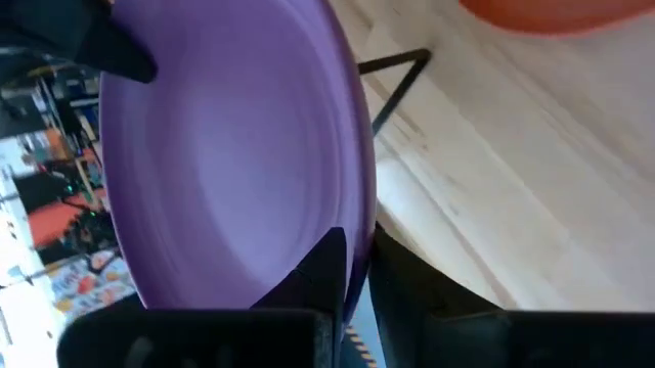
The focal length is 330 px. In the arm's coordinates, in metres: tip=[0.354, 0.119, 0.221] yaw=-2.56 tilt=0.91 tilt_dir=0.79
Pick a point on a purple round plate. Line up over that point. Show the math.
Purple round plate: pixel (237, 139)
Where the gripper would land: (597, 115)
Offset right in the image ≈ -0.088 m
Offset up in the image ≈ 0.011 m, ignoring height (the point only appears below the landing spot because of the viewpoint)
Image right, in the arm's axes = (cos(yaw), sin(yaw)) = (cos(-2.56), sin(-2.56)) = (-0.836, -0.549)
Image up, in the arm's axes = (-sin(yaw), cos(yaw)) = (0.549, -0.836)
Move = offset right × image right + offset up × image up = -0.088 × (-0.836, -0.549) + 0.011 × (0.549, -0.836) = (0.080, 0.039) m
New position = tip + move = (0.354, 0.119) + (0.080, 0.039) = (0.434, 0.158) m
Length of the move = √(0.080² + 0.039²) = 0.089 m
Lined up before the move (within 0.02 m)? 0.089 ≥ 0.02, so no
